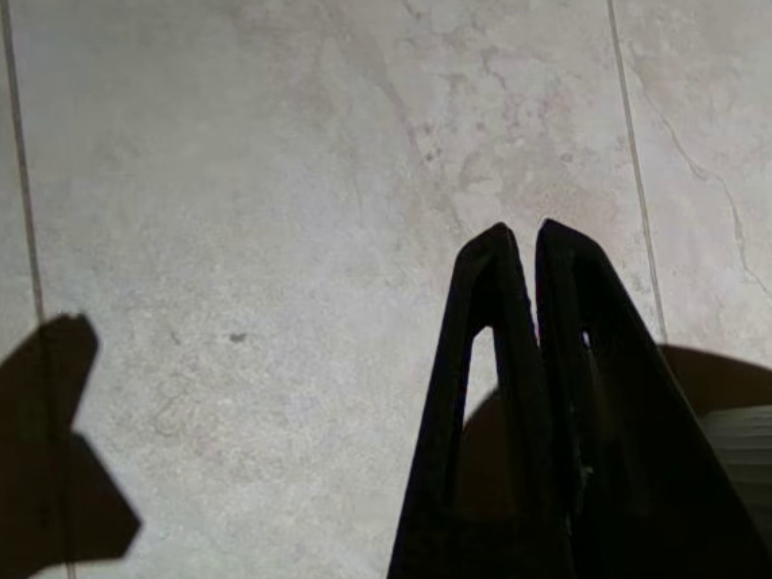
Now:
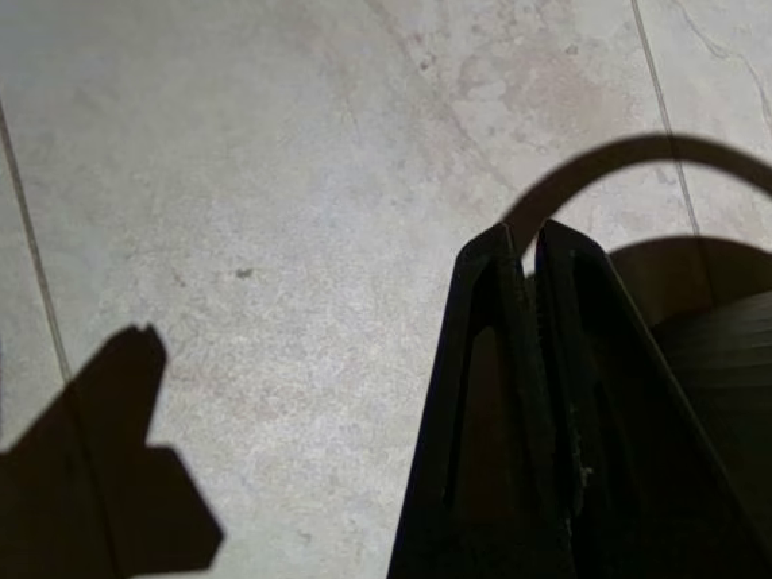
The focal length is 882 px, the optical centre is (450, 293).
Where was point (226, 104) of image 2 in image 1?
[239, 172]
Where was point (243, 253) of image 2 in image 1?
[239, 317]
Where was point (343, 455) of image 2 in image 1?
[311, 524]
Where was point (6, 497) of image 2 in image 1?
out of view
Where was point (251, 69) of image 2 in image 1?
[268, 142]
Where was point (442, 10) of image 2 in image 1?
[452, 106]
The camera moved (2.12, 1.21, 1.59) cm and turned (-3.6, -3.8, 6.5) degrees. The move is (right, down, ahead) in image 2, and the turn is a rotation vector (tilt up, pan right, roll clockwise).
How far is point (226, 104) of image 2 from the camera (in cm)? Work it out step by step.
Same point in image 1: (239, 172)
Lens distortion: small
Without the rotation = (239, 172) rotated by (3.6, 3.8, -6.5) degrees = (283, 139)
Shift in x = 283 − 226 = 57 px
Pixels from centre = 283 − 450 = -167 px
Depth = (focal length × move right − pixels from centre × move ahead) ÷ shift = (882 × 2.12 − (-167) × 1.59) ÷ 57 = (1869.84 − (-265.53)) ÷ 57 = 2135.37 ÷ 57 = 37.5 cm
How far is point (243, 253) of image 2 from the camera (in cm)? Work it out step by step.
Same point in image 1: (239, 317)
Lens distortion: small
Without the rotation = (239, 317) rotated by (3.6, 3.8, -6.5) degrees = (301, 282)
Shift in x = 301 − 243 = 58 px
Pixels from centre = 301 − 450 = -149 px
Depth = (focal length × move right − pixels from centre × move ahead) ÷ shift = (882 × 2.12 − (-149) × 1.59) ÷ 58 = (1869.84 − (-236.91)) ÷ 58 = 2106.75 ÷ 58 = 36.3 cm
